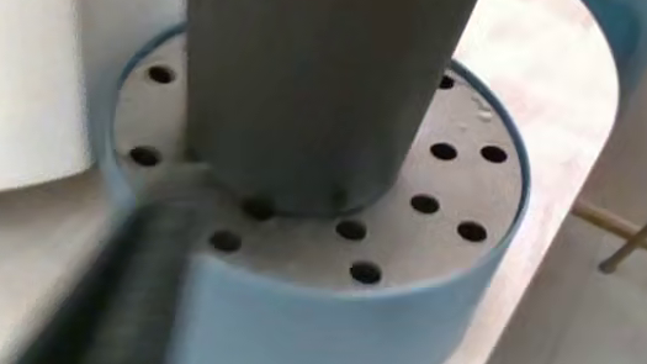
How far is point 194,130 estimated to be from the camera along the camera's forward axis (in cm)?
22.4

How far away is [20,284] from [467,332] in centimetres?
15.0

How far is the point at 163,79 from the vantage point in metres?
0.255

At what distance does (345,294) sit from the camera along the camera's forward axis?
0.676 feet

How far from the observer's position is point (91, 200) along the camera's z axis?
292 mm

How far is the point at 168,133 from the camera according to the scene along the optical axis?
234 millimetres

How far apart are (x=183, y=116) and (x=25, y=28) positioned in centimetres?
4.8

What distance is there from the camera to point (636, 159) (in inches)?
52.21

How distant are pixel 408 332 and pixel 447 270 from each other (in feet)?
0.071

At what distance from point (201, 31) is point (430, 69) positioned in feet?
0.185

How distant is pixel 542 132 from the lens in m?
0.372

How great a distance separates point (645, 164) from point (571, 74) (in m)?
1.003

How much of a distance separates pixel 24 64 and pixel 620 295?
1258mm

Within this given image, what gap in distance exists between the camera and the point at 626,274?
1.358 meters

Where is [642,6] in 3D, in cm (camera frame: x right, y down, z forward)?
(47.4, -25.9, 117.2)

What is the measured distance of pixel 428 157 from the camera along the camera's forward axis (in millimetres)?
248

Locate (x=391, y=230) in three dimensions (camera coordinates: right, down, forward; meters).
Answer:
(0.020, 0.014, 0.226)

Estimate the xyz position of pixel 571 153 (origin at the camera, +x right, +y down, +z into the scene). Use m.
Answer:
(0.114, -0.013, 0.363)
